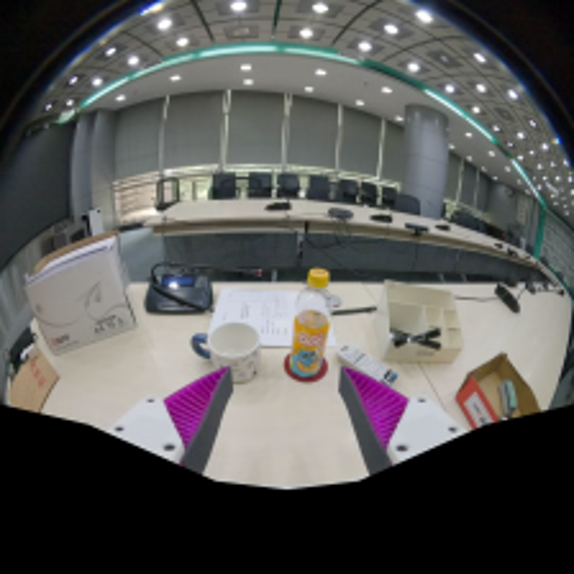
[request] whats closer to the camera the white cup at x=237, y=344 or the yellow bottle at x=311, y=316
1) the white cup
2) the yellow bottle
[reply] 2
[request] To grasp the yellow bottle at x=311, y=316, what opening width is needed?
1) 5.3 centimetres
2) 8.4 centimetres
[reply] 1
